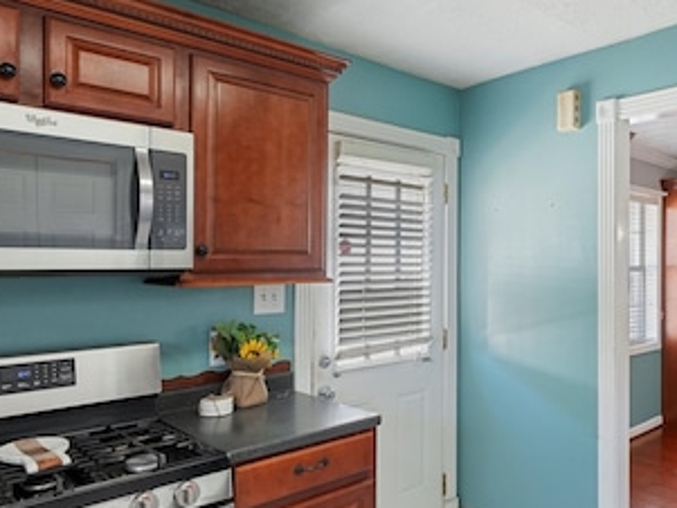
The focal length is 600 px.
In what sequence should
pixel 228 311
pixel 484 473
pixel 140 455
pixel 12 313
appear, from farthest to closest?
pixel 484 473
pixel 228 311
pixel 12 313
pixel 140 455

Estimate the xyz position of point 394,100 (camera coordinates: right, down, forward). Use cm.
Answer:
(31, -77, 307)

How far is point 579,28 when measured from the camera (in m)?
2.41

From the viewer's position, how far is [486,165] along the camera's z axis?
3142 mm

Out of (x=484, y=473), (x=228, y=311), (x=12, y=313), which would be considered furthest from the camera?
(x=484, y=473)

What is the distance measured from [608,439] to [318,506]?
1341 millimetres

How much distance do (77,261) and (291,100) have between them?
921mm

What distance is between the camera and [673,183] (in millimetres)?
4726

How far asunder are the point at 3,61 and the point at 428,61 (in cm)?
173

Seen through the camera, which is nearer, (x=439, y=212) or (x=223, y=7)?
(x=223, y=7)

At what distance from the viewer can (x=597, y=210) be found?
2575 millimetres

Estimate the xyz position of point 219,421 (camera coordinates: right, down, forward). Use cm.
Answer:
(-38, 59, 224)

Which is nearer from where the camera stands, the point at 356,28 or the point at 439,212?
the point at 356,28

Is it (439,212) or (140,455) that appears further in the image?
(439,212)

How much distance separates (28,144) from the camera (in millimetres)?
1902

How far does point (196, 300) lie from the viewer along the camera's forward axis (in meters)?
2.51

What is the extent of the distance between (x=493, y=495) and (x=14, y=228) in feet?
7.98

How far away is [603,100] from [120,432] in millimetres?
2308

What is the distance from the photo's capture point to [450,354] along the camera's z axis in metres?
3.25

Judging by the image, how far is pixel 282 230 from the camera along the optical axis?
7.69ft

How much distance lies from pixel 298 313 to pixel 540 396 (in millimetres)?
1236

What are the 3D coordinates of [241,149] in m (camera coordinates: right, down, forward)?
(-0.30, -0.36, 2.27)

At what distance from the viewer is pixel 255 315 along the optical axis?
8.73 ft
